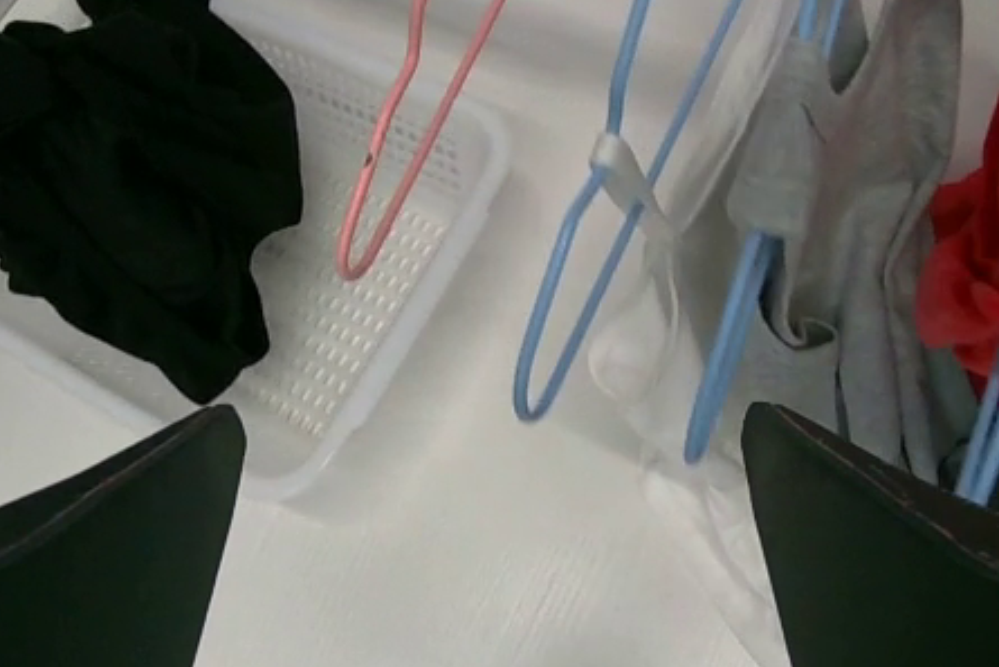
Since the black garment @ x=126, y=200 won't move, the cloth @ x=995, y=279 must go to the left in the image to meet it.
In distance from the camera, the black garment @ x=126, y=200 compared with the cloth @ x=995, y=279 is farther.
